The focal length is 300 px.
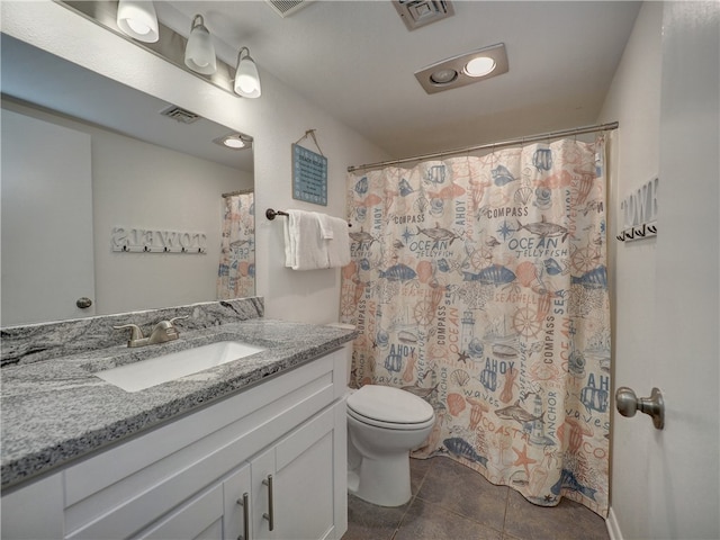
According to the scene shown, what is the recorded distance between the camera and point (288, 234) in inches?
65.9

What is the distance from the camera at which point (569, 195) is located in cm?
154

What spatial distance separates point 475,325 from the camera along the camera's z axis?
1.76 meters

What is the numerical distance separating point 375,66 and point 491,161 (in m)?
0.82

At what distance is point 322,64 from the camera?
153 centimetres

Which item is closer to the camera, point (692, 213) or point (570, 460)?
point (692, 213)

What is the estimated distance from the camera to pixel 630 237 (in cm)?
119

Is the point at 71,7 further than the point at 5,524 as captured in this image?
Yes

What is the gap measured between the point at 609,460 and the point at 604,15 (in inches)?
78.0

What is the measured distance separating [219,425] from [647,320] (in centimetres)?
142

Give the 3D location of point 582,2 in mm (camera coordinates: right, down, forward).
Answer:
(854, -1027, 1152)

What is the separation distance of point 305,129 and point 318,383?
1.48 meters

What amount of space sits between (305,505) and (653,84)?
1887 mm

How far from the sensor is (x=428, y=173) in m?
1.91

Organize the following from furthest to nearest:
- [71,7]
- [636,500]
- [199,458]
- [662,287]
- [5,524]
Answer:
[636,500]
[71,7]
[199,458]
[662,287]
[5,524]

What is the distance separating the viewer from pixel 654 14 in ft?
3.35

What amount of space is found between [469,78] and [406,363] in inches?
67.2

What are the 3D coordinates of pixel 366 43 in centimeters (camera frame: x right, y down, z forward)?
(3, -104, 138)

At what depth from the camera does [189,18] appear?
1223mm

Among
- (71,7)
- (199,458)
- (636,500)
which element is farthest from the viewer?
(636,500)

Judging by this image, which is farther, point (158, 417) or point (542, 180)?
point (542, 180)

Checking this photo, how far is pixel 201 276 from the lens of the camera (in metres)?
1.33

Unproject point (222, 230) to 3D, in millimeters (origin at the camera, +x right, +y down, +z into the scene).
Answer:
(-647, -188, 1408)
